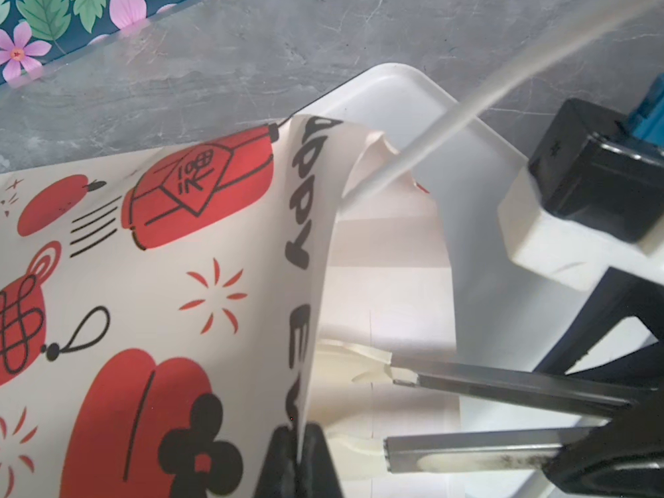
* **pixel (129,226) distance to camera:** 169 millimeters
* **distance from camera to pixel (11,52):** 415 millimeters
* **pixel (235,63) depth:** 435 millimeters
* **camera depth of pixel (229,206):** 155 millimeters
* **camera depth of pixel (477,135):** 401 millimeters
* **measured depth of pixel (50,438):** 142 millimeters
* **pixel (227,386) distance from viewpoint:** 128 millimeters
